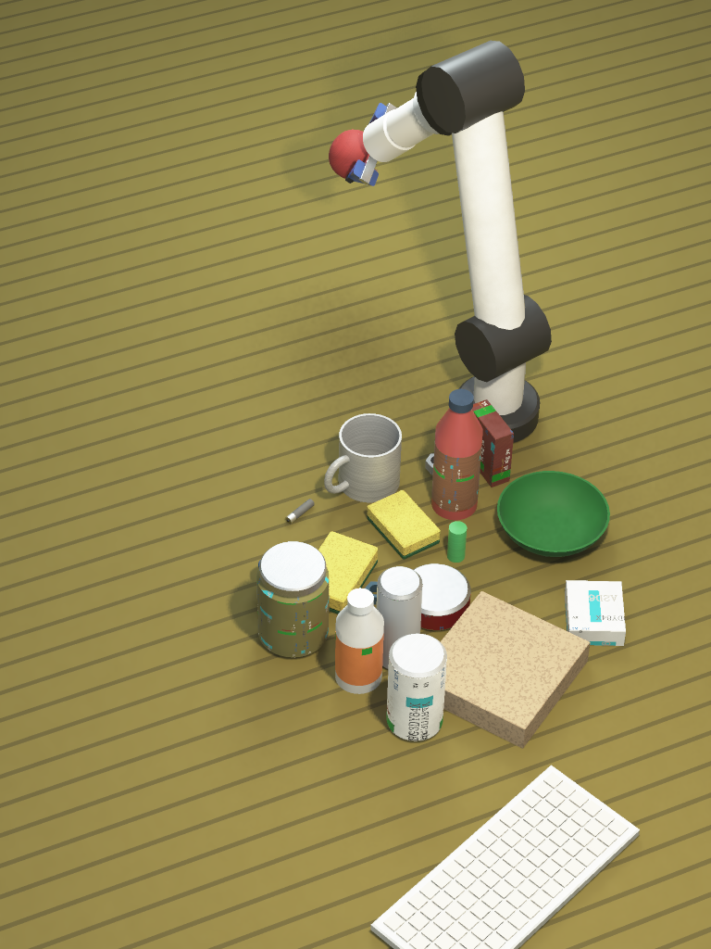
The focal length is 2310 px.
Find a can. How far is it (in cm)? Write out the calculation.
Location: (442, 596)
Endpoints: (422, 598), (470, 592)
Size in the image = sqrt((470 - 422)^2 + (598 - 592)^2) = 48 px
Physical size ≈ 5.9 cm
Depth = focal length * physical size / size in the image = 2310 * 5.9 / 48 = 283.9 cm
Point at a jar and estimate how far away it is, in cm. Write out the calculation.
Location: (293, 600)
Endpoints: (293, 541), (293, 656)
Size in the image = 656 - 541 = 115 px
Physical size ≈ 14.0 cm
Depth = focal length * physical size / size in the image = 2310 * 14.0 / 115 = 281.2 cm
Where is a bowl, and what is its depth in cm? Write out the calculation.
Location: (553, 512)
Endpoints: (498, 513), (609, 513)
Size in the image = 609 - 498 = 111 px
Physical size ≈ 13.9 cm
Depth = focal length * physical size / size in the image = 2310 * 13.9 / 111 = 289.3 cm
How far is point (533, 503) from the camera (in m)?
2.939
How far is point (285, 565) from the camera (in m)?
2.703
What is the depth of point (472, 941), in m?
2.467
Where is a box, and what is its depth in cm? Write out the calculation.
Location: (494, 444)
Endpoints: (490, 404), (500, 483)
Size in the image = sqrt((500 - 490)^2 + (483 - 404)^2) = 80 px
Physical size ≈ 10.4 cm
Depth = focal length * physical size / size in the image = 2310 * 10.4 / 80 = 300.3 cm
